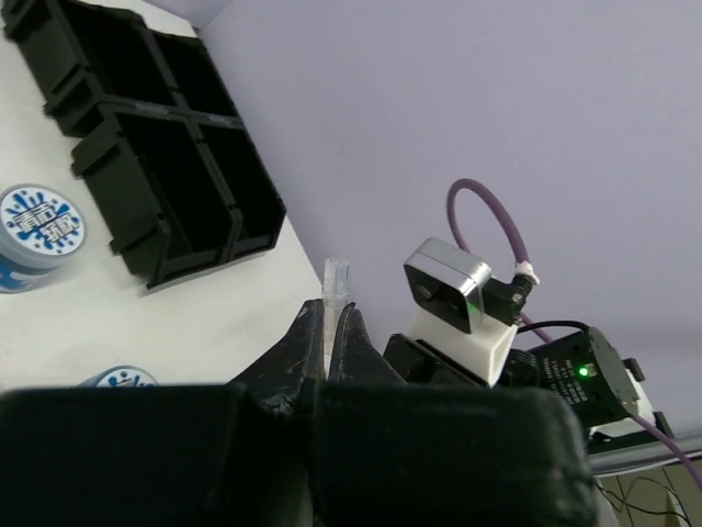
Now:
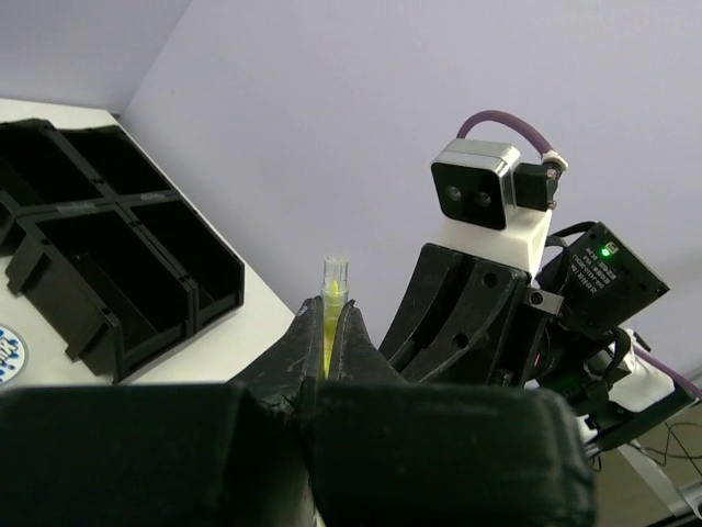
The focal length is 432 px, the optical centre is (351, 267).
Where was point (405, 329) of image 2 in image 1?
moved
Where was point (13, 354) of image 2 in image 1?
[74, 231]
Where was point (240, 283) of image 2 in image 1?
[277, 228]
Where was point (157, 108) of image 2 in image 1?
[238, 33]
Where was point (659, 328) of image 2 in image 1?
[660, 385]
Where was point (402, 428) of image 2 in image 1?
on the gripper
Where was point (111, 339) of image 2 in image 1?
[156, 244]
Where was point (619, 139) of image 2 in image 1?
[683, 194]
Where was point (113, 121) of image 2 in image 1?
[194, 34]
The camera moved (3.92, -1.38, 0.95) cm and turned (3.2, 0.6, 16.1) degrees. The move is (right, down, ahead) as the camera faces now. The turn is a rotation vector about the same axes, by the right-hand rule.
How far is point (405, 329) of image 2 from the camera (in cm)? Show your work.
In image 1: it moved, so can't triangulate
Depth ≈ 21.2 cm
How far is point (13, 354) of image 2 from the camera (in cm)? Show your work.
In image 1: (74, 231)
Lens distortion: small
With the camera's turn undone = (74, 231) rotated by (-3.2, -0.6, -16.1) degrees = (71, 334)
Parallax in x = 71 - 13 = 58 px
Pixels from centre = 71 - 351 = -280 px
Depth = (focal length * move right - pixels from centre * move ahead) / parallax = (432 * 3.92 - (-280) * 0.95) / 58 = (1693.44 - (-266)) / 58 = 1959.44 / 58 = 33.8 cm
